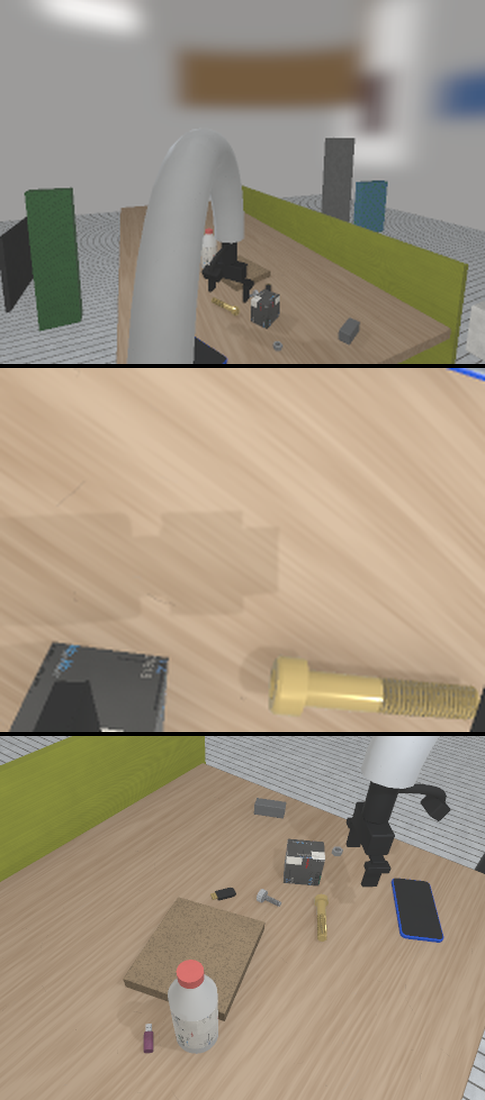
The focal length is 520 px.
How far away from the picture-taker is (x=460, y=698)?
209mm

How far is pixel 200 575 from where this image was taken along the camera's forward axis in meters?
0.202

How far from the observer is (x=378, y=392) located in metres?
0.173

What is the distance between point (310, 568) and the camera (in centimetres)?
20.1

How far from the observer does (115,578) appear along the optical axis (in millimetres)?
203

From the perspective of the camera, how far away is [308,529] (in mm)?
194

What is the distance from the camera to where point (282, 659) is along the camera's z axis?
20.5 centimetres

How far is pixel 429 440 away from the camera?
0.590 feet

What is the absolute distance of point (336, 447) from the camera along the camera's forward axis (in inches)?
7.15

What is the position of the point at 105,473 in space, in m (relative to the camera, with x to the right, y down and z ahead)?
(-0.050, -0.028, 0.185)
